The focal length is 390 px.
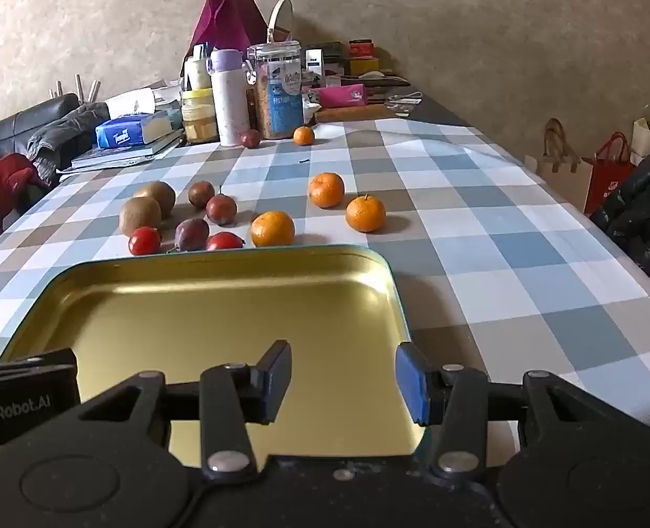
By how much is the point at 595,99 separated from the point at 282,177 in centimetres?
207.1

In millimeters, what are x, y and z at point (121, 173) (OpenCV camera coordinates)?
(-402, -174, 681)

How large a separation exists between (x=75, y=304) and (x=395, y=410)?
305 mm

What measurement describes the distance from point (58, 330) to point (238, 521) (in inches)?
13.48

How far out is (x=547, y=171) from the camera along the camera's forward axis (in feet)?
5.897

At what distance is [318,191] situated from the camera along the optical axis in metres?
0.446

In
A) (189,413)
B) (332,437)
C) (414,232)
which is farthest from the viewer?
(414,232)

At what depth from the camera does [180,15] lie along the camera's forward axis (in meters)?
1.524

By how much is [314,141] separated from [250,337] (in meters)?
0.511

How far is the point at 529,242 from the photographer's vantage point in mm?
368

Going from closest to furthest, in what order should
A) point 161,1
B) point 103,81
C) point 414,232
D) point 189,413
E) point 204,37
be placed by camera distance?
point 189,413
point 414,232
point 204,37
point 161,1
point 103,81

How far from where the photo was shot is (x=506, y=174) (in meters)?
0.520

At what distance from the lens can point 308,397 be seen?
0.237 meters

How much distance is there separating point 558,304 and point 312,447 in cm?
22.7

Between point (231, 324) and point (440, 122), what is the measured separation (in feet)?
2.252

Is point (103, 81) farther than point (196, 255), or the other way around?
point (103, 81)

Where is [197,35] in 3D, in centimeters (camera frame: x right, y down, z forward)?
(-40.4, -70.0, 101.8)

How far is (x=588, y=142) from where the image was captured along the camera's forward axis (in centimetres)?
179.5

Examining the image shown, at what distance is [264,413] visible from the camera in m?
0.094

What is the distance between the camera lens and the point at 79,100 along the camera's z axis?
1700mm

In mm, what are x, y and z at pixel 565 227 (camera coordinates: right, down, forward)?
(273, -40, 386)

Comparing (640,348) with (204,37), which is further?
(204,37)

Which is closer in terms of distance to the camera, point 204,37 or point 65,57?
point 204,37
